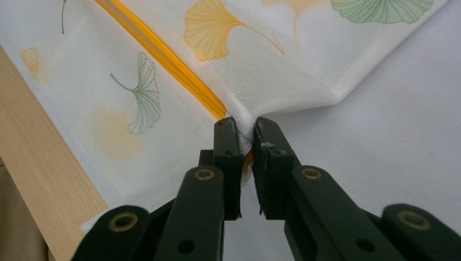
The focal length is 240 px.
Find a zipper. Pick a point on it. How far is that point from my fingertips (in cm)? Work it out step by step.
Where the fingertips would meet: pixel (248, 144), depth ≈ 11.2 cm
Zipper: pixel (163, 54), depth ≈ 16.7 cm
Forward = object depth − fingertip depth = 16.7 − 11.2 = 5.5 cm
Right of the fingertips ≈ -5.6 cm
Down from the fingertips ≈ -6.0 cm
Total distance = √(forward² + right² + down²) = √(5.5² + (-5.6)² + (-6.0)²) = 9.9 cm
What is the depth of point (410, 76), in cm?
13.6
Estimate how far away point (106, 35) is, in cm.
19.4
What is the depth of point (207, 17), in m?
0.17
